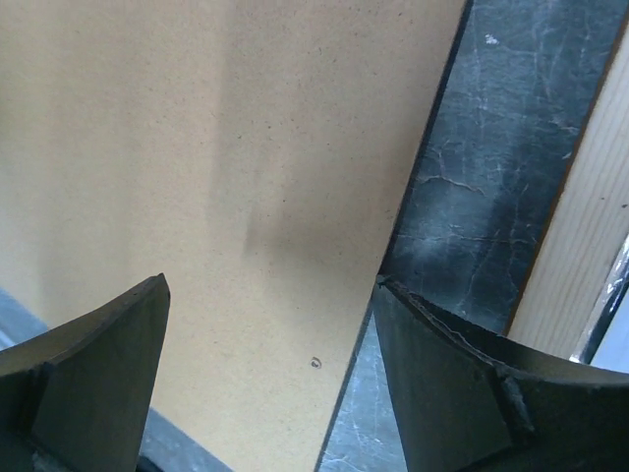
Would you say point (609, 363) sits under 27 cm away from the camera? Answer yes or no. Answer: Yes
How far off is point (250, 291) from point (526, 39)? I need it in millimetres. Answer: 134 mm
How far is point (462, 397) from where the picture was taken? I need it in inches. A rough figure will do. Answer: 3 in
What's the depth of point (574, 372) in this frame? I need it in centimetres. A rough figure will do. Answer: 7 cm
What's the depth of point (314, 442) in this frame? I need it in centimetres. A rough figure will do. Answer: 20 cm
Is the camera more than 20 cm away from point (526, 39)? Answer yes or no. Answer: No
